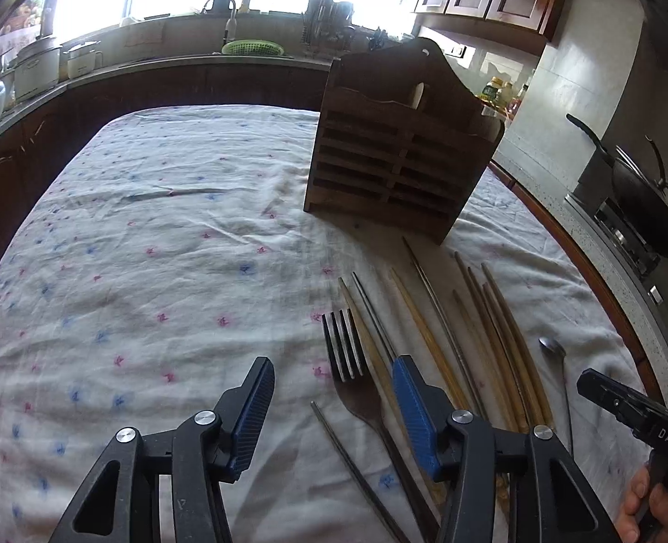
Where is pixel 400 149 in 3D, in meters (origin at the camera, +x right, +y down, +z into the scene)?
(0.052, -0.098, 0.208)

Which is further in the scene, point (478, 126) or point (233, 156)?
point (233, 156)

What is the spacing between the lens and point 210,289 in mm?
172

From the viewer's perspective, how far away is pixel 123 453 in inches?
1.97

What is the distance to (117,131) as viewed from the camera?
32.6cm

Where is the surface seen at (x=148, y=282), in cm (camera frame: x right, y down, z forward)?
(-12.4, 0.5, 16.2)

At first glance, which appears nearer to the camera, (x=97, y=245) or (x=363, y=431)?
(x=363, y=431)

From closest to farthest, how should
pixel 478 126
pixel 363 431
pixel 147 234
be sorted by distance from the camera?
pixel 363 431, pixel 147 234, pixel 478 126

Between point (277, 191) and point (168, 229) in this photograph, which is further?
point (277, 191)

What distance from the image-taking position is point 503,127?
7.15 inches

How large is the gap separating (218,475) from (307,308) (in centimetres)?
12.8

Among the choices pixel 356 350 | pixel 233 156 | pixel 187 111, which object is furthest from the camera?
pixel 187 111

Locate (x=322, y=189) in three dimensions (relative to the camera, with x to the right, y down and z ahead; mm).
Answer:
(-10, -72, 241)

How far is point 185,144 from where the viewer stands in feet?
1.015

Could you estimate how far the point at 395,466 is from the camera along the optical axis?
0.397 feet

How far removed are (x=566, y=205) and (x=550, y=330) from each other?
374 mm

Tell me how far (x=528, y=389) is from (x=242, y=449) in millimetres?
207

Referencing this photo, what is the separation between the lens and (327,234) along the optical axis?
236 mm

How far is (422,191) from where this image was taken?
9.27 inches

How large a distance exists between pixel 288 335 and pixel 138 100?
1.313m

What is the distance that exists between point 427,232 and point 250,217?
16.5 cm

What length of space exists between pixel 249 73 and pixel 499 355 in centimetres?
126.3

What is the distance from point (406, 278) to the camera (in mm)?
222
